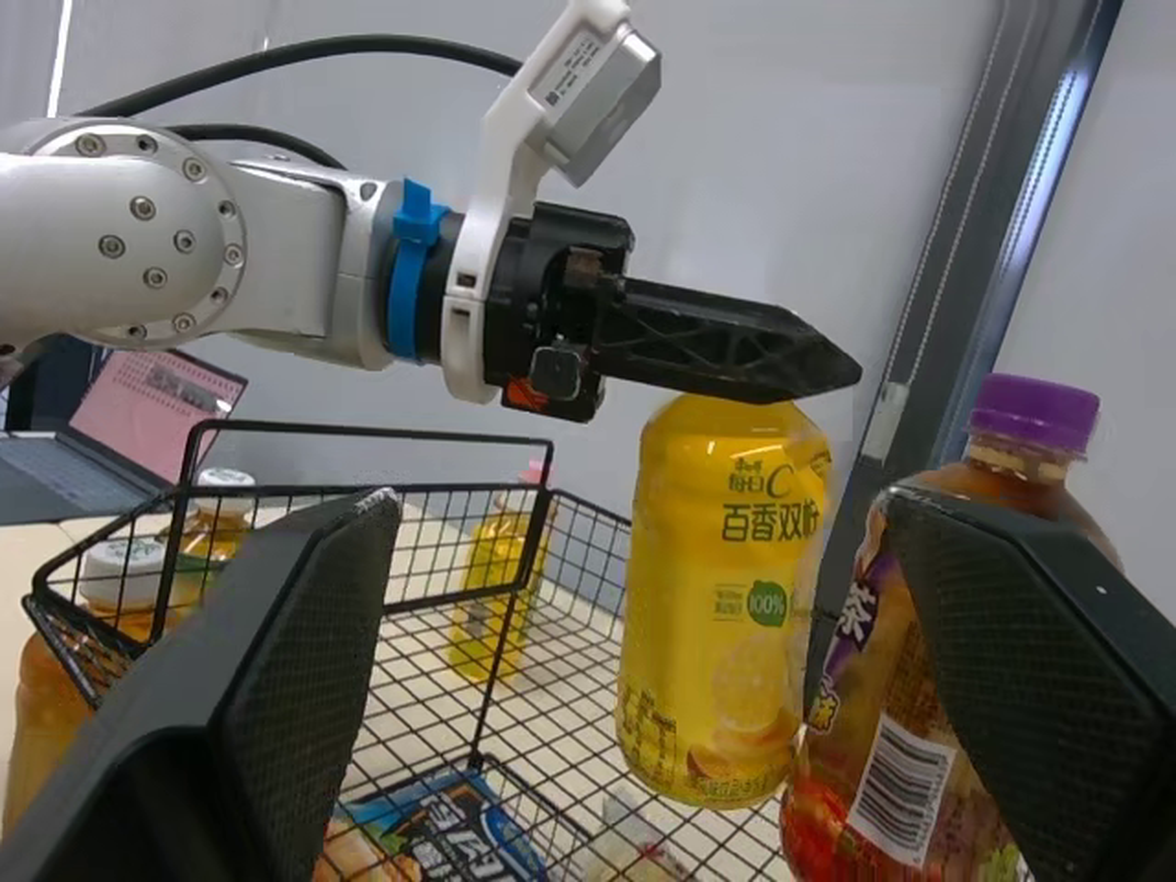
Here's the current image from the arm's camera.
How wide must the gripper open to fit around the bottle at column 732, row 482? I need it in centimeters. 5.5 cm
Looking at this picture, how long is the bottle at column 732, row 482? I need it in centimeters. It's 11.9 cm long.
